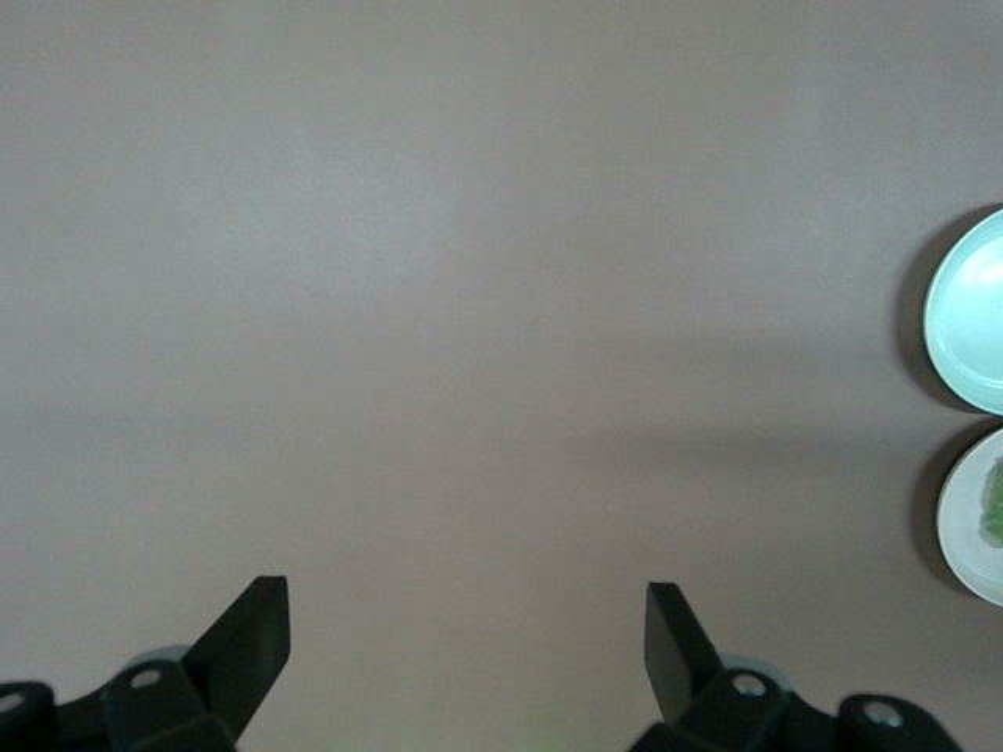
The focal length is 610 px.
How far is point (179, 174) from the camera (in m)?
0.585
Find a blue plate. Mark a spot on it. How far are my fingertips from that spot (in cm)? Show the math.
Where the fingertips would meet: at (468, 612), depth ≈ 16.4 cm
Blue plate: at (963, 320), depth ≈ 56.5 cm
Ahead = object depth - fingertip depth = 56.5 - 16.4 = 40.1 cm
Right of the fingertips ≈ 43.9 cm
Down from the fingertips ≈ -12.1 cm
Distance = √(ahead² + right² + down²) = √(40.1² + 43.9² + (-12.1)²) = 60.7 cm
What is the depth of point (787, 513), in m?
0.612
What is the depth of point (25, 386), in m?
0.629
